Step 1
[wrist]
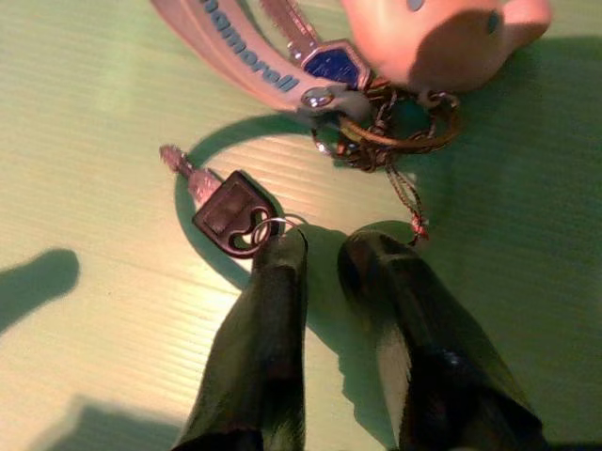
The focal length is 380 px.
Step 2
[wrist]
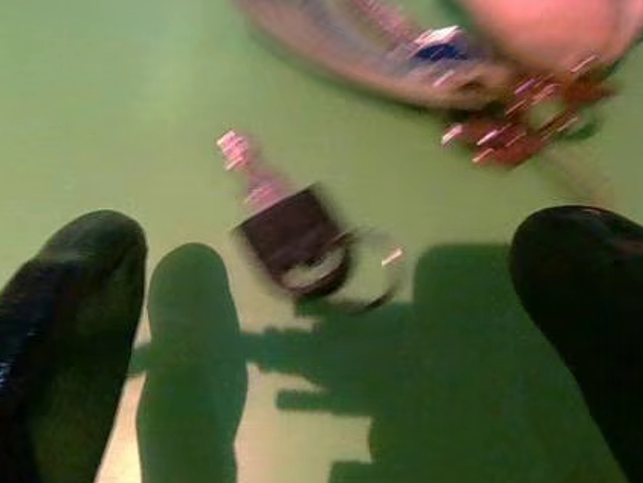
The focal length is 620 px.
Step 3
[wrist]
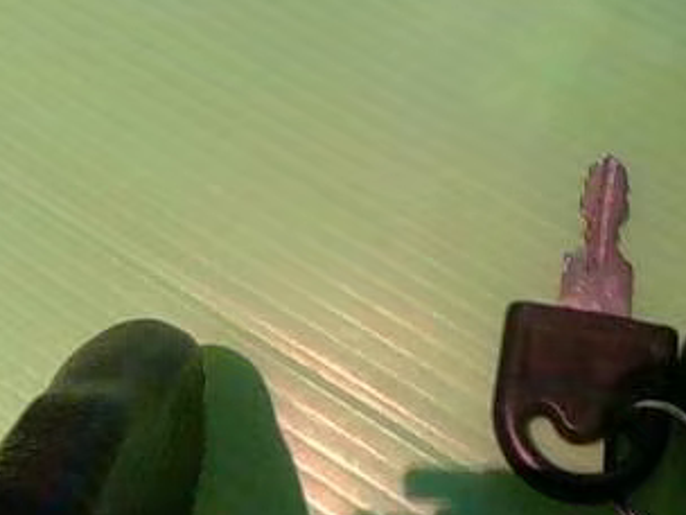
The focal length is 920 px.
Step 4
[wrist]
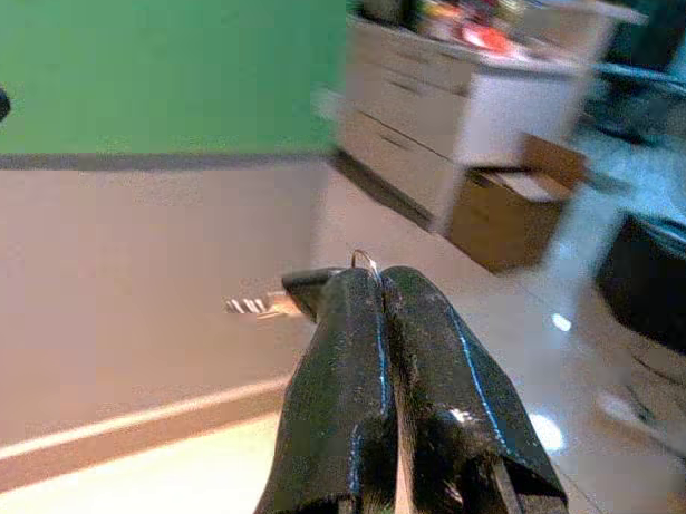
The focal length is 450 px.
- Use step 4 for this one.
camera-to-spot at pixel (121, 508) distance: 78.6cm
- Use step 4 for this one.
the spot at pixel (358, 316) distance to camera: 7.3cm
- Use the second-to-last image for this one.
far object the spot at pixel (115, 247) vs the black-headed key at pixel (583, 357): the spot at pixel (115, 247)
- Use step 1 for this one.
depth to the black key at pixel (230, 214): 11.2cm
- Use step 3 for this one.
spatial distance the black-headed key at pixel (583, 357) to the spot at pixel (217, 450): 4.5cm
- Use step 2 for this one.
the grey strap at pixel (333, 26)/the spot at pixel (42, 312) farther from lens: the grey strap at pixel (333, 26)
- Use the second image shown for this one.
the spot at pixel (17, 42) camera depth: 14.3cm
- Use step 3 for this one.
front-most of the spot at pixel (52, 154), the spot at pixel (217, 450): the spot at pixel (217, 450)
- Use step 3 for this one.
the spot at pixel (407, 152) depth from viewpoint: 11.8cm
